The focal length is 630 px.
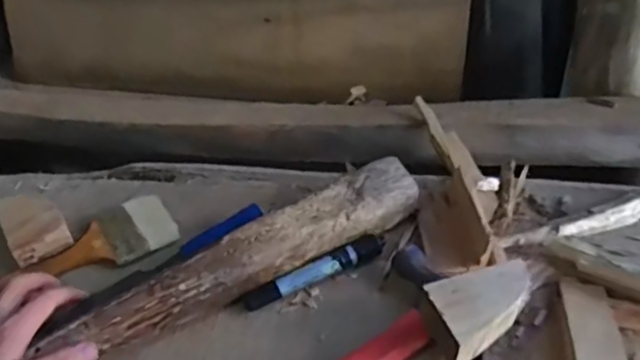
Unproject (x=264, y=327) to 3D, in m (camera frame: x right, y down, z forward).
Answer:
(-0.048, 0.126, 0.536)

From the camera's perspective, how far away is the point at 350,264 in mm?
566

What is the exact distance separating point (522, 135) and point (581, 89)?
0.163 m

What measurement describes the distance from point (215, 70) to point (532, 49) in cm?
49.1

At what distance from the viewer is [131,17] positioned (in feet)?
3.122

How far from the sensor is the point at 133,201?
0.637m

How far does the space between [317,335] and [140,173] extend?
29.4 cm

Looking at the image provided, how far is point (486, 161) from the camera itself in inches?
26.78

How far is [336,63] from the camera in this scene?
0.884 metres

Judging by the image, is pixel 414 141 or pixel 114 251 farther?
pixel 414 141

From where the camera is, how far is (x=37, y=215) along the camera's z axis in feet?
1.966

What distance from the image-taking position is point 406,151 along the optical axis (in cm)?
72.1

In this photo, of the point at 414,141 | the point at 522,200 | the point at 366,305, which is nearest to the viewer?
the point at 366,305

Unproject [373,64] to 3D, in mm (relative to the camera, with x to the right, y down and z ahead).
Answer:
(73, -160, 869)

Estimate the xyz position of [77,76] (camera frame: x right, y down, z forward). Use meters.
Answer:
(-0.391, -0.167, 0.995)

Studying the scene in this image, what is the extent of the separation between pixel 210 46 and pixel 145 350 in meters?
0.537

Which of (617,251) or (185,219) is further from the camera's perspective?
(185,219)

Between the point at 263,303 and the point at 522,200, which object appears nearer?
the point at 263,303

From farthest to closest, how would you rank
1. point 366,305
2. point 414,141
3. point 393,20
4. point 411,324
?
point 393,20 → point 414,141 → point 366,305 → point 411,324

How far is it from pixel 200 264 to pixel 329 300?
0.383 ft

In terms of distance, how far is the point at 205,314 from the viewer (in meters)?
0.544

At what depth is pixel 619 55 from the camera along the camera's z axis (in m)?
0.765

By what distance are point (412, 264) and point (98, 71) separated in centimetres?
66.1
